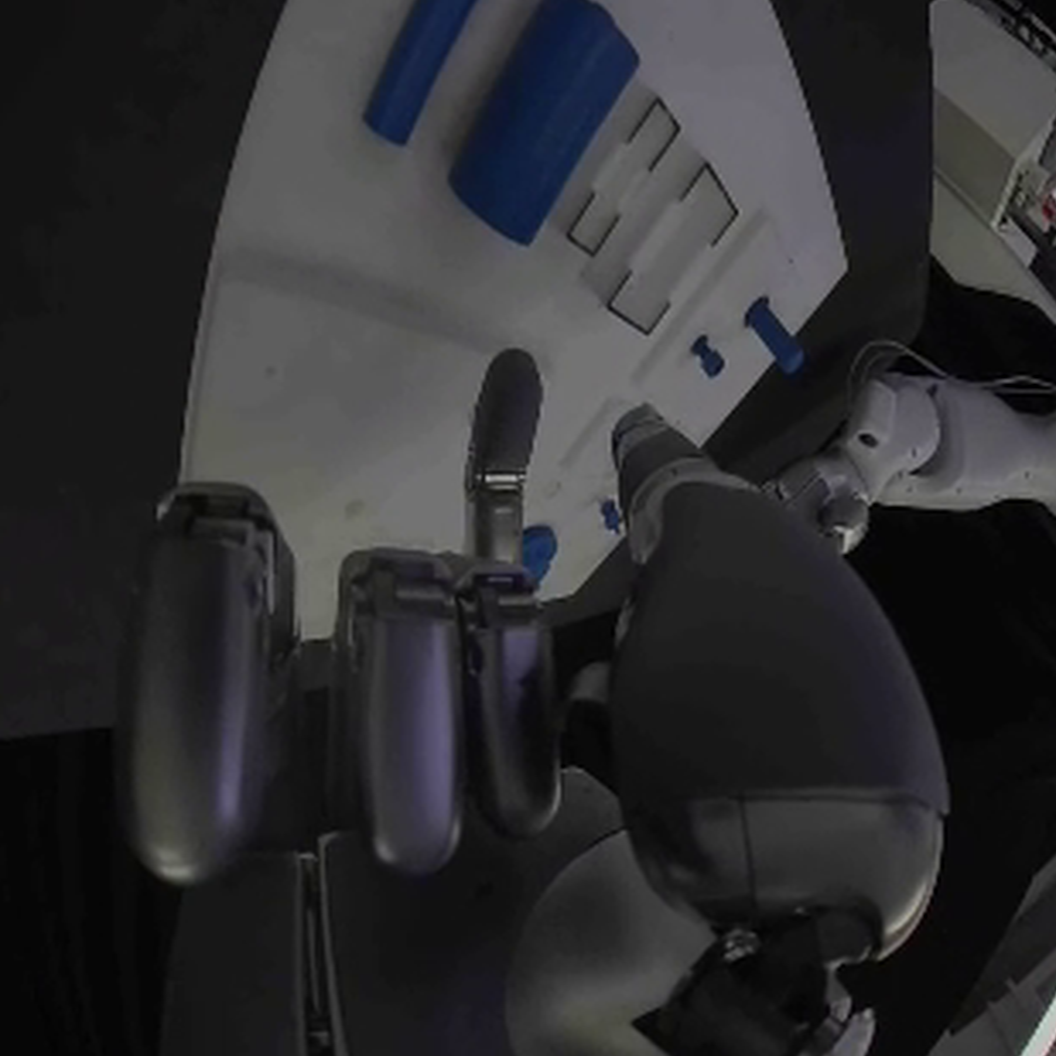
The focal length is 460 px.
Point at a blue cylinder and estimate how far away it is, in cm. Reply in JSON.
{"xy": [572, 63], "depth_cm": 10.4}
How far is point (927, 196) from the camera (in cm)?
31.4
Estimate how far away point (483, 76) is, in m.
0.12
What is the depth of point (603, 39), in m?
0.10
